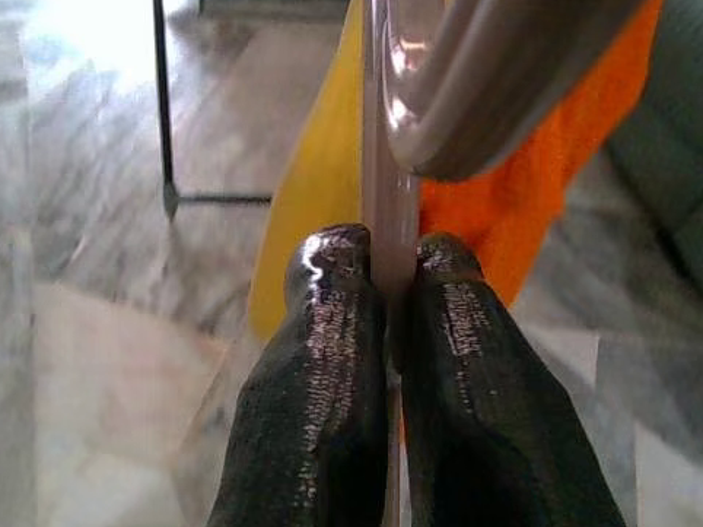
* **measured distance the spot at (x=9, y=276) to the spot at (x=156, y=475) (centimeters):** 42
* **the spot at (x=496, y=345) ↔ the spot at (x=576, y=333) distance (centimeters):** 103
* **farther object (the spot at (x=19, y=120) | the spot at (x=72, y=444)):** spot at (x=19, y=120)
